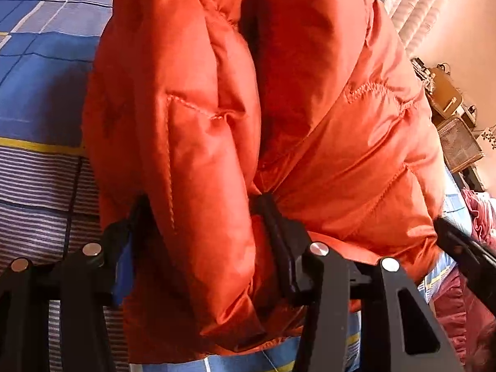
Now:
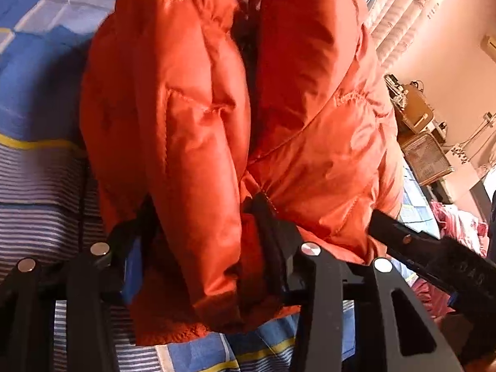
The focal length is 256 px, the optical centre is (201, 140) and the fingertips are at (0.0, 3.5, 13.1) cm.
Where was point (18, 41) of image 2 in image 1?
[14, 42]
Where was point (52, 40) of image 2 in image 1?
[48, 39]
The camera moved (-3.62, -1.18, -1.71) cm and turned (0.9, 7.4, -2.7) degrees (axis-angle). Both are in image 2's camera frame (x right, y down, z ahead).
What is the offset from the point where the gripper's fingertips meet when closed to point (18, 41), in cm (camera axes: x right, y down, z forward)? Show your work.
Match in image 1: (14, 42)
Lens distortion: too large to triangulate
Estimated depth ≈ 20.3 cm
Right of the camera ≈ -19.3 cm
Down from the camera ≈ -10.5 cm
From the fingertips = (right, down, depth) - fingertips = (-19.3, -10.5, 20.3) - (0.0, 3.5, 13.1) = (-19.3, -14.0, 7.2) cm
Between the fingers? no
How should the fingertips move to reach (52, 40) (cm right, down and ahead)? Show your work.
Match in image 1: (48, 39)
Lens distortion: too large to triangulate
Estimated depth ≈ 22.8 cm
Right of the camera ≈ -16.3 cm
Down from the camera ≈ -11.0 cm
From the fingertips = (right, down, depth) - fingertips = (-16.3, -11.0, 22.8) - (0.0, 3.5, 13.1) = (-16.3, -14.5, 9.7) cm
Between the fingers? no
